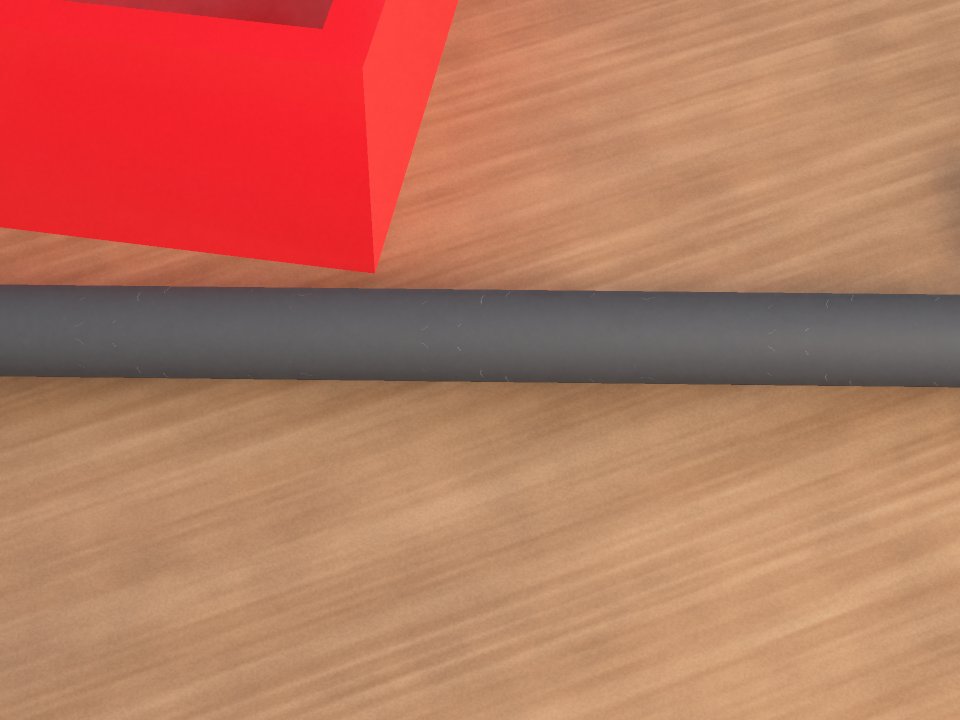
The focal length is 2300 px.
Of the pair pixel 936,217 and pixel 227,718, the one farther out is pixel 936,217.
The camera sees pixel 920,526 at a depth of 59 centimeters.
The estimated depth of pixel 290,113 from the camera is 61 centimeters.
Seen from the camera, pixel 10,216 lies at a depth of 66 centimeters.
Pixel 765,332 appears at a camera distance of 60 centimeters.
